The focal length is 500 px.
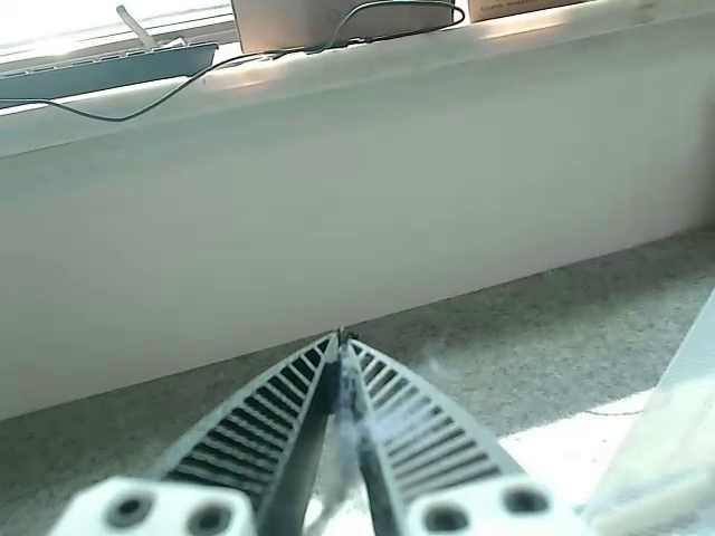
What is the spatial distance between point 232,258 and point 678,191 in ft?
1.67

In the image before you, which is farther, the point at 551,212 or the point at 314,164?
the point at 551,212

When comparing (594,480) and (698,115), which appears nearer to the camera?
(594,480)

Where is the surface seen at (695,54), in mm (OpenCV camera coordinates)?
(357, -223, 530)

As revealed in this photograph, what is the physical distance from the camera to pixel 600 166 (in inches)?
21.52

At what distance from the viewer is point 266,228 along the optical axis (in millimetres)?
478

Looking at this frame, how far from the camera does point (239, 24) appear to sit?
0.40 m

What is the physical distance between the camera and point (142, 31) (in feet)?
1.90

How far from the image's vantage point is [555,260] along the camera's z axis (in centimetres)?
57.5

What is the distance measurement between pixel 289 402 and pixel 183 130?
37.5cm

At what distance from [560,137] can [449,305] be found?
0.682ft

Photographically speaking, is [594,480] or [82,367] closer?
[594,480]

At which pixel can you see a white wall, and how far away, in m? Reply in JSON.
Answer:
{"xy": [336, 201], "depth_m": 0.486}

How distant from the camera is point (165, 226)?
17.93 inches

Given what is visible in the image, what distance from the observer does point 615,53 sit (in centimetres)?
50.4

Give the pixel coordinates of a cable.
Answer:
(169, 94)

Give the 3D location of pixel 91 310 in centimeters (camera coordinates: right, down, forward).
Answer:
(-24.4, 4.2, 46.5)

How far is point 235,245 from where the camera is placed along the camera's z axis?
477 millimetres

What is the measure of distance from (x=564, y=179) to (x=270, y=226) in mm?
315

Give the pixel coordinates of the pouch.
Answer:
(670,448)
